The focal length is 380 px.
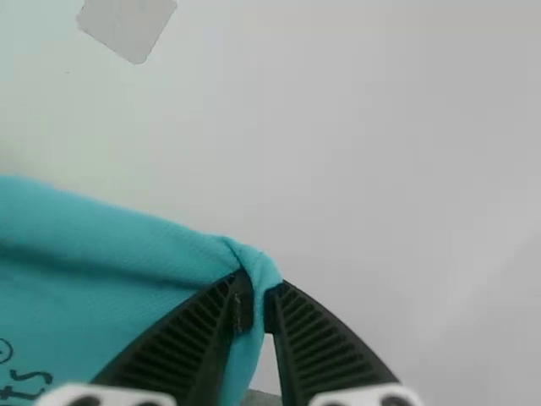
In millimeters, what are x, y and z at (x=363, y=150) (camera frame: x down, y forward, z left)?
(-54, 391, -87)

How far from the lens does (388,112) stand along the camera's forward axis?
14.95 inches

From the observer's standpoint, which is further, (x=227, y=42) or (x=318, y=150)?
(x=318, y=150)

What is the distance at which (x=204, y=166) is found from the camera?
0.372m

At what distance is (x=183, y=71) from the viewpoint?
33.9cm

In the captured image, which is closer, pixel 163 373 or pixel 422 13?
pixel 163 373

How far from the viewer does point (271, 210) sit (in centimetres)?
38.9

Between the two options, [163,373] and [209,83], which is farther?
[209,83]

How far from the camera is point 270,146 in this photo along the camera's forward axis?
1.232 feet

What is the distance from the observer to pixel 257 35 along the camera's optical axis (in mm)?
335

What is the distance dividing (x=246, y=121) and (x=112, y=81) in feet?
0.396

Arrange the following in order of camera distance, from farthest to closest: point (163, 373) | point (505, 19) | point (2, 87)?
point (505, 19)
point (2, 87)
point (163, 373)

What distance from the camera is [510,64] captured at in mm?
380

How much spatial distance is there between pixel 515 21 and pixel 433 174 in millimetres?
162

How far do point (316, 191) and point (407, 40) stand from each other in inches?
6.50

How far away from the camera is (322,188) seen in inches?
15.48

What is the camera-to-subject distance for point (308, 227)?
1.303 feet

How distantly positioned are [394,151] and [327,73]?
0.108 m

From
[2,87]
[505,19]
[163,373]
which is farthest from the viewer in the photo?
[505,19]

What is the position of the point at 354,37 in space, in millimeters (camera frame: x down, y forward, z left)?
(-150, 347, -69)

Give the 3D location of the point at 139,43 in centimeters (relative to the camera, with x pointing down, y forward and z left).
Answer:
(-13.6, 32.6, 11.9)

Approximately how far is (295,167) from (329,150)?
0.039 meters

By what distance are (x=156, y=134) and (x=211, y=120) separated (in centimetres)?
5.2
